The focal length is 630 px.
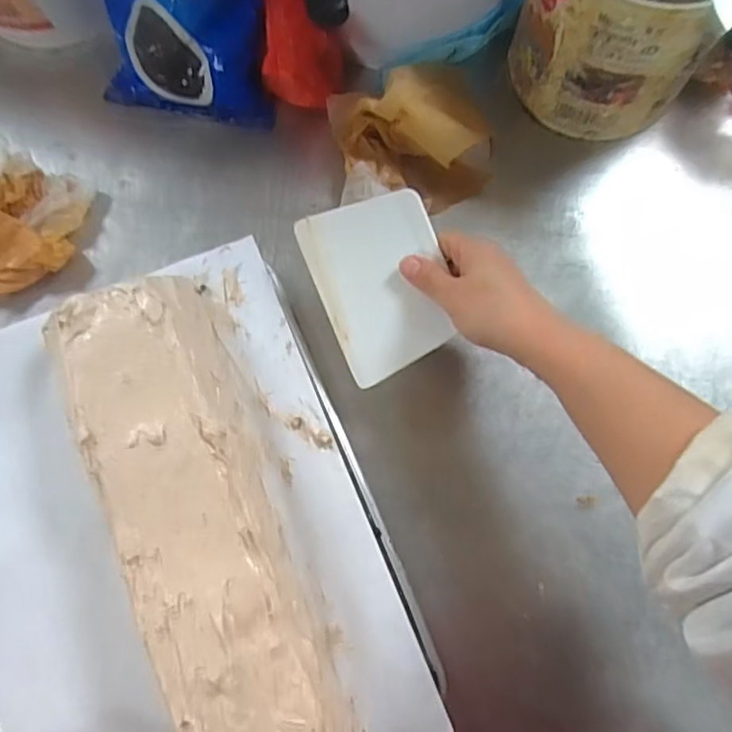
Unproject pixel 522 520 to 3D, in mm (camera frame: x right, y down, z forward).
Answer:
(119, 117, 477)

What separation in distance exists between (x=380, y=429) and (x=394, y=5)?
32.5 cm

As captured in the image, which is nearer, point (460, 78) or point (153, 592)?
point (153, 592)

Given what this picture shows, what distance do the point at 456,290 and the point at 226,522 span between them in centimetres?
20.5

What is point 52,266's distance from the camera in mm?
492

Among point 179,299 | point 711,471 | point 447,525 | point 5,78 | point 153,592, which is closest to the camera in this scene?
point 711,471

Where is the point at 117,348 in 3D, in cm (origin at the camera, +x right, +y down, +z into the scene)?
(-15.9, -1.1, 40.3)

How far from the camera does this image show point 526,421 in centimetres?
48.7

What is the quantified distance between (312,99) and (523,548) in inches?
15.43

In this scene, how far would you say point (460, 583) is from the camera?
1.545 feet

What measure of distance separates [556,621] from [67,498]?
1.221 feet

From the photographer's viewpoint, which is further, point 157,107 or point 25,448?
point 157,107

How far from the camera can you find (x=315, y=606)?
444 mm

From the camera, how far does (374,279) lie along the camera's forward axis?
0.450 m

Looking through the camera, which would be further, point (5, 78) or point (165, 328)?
point (5, 78)

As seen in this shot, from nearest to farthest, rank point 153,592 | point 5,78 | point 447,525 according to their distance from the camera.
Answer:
point 153,592
point 447,525
point 5,78

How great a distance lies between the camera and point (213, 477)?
39.2 centimetres

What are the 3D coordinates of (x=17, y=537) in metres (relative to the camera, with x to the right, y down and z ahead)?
(-0.252, 0.124, 0.455)

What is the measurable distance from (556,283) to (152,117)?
36.7 cm

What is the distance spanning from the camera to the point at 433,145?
0.475m

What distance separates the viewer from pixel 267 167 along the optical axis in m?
0.527

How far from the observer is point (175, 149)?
53.1 cm

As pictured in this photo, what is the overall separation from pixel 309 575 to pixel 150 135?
15.02 inches
